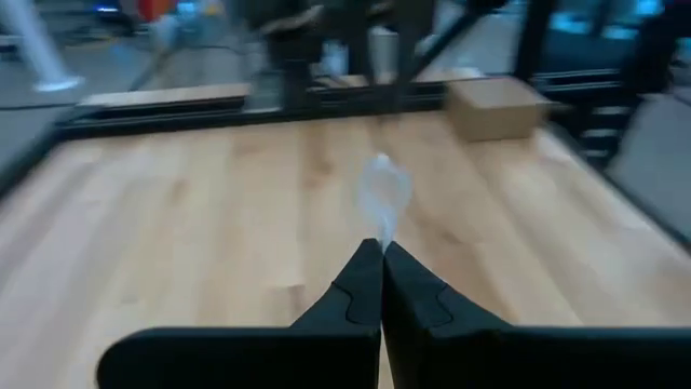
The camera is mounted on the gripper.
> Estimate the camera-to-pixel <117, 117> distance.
55.0 cm
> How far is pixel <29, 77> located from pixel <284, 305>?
369.3 cm
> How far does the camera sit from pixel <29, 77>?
278.7 cm
